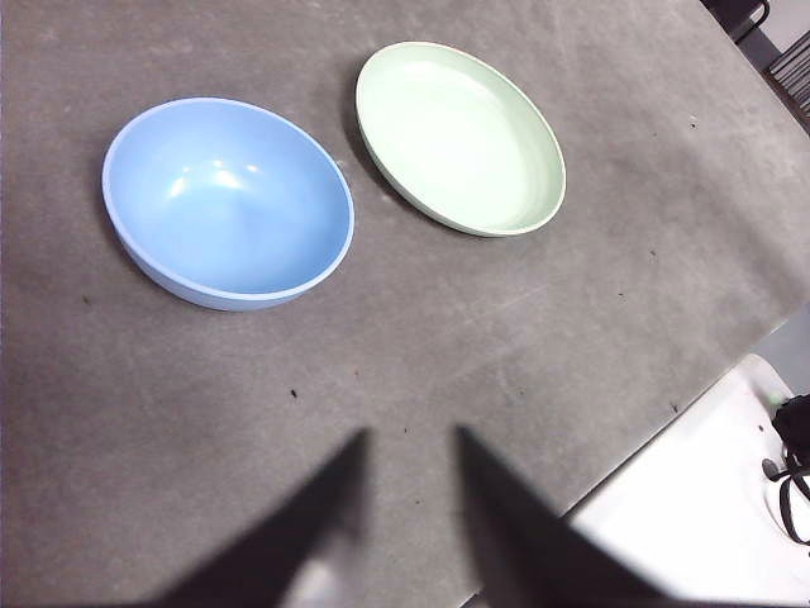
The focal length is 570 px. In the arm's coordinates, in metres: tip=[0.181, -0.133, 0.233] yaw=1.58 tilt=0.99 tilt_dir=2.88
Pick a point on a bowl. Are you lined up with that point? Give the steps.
Bowl: pixel (229, 204)
Going straight down, the gripper lands at: (254, 583)
Offset right in the picture ≈ -0.051 m
Offset up in the picture ≈ 0.215 m
Picture right, in the arm's axes = (cos(yaw), sin(yaw)) = (cos(1.58), sin(1.58)) = (-0.009, 1.000)
Picture up, in the arm's axes = (-sin(yaw), cos(yaw)) = (-1.000, -0.009)
Move = offset right × picture right + offset up × picture up = -0.051 × (-0.009, 1.000) + 0.215 × (-1.000, -0.009) = (-0.215, -0.053) m
Target = tip + move = (0.181, -0.133) + (-0.215, -0.053) = (-0.034, -0.186) m
Distance to move = √((-0.215)² + (-0.053)²) = 0.221 m
Lined up (within 0.02 m)? 0.221 ≥ 0.02, so no
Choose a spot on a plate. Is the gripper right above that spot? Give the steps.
Plate: pixel (458, 138)
Going straight down, the gripper lands at: (254, 583)
Offset right in the picture ≈ 0.123 m
Offset up in the picture ≈ 0.361 m
Picture right, in the arm's axes = (cos(yaw), sin(yaw)) = (cos(1.58), sin(1.58)) = (-0.009, 1.000)
Picture up, in the arm's axes = (-sin(yaw), cos(yaw)) = (-1.000, -0.009)
Move = offset right × picture right + offset up × picture up = 0.123 × (-0.009, 1.000) + 0.361 × (-1.000, -0.009) = (-0.362, 0.120) m
Target = tip + move = (0.181, -0.133) + (-0.362, 0.120) = (-0.181, -0.013) m
Distance to move = √((-0.362)² + 0.120²) = 0.381 m
Lined up (within 0.02 m)? 0.381 ≥ 0.02, so no
